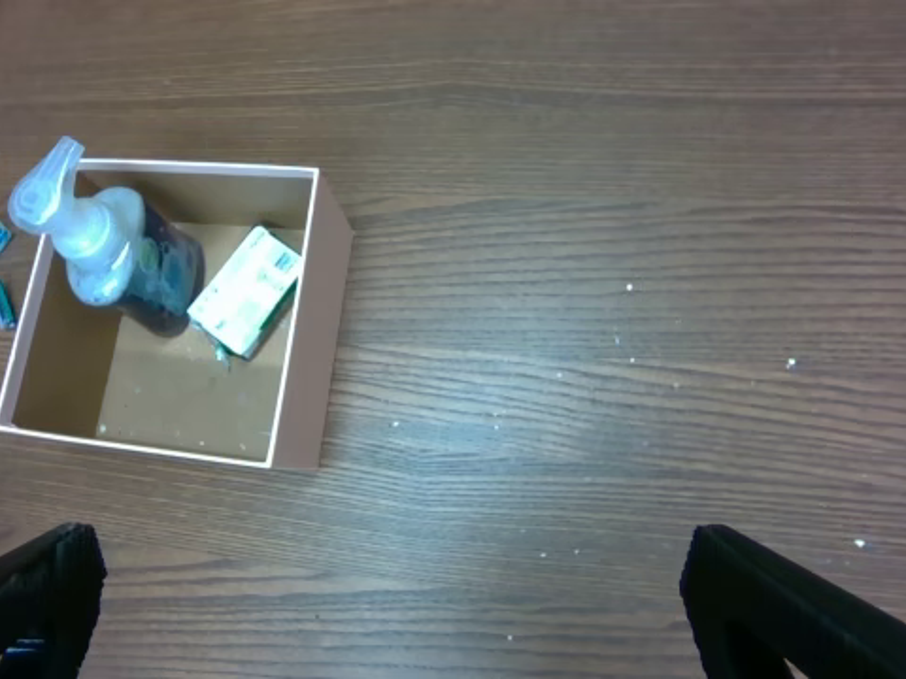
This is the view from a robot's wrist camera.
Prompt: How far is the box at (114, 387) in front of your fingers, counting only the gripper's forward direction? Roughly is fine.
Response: 35 cm or so.

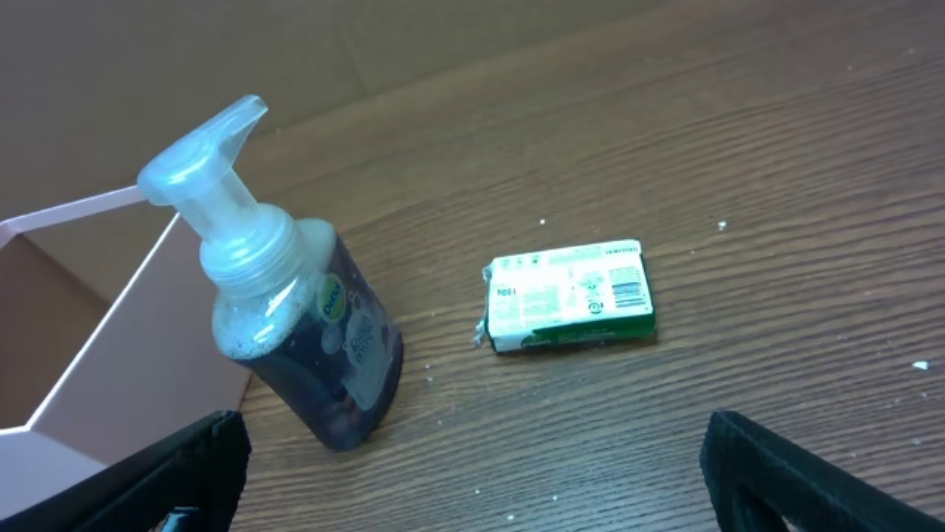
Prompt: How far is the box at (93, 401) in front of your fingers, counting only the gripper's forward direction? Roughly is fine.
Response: 9 cm or so.

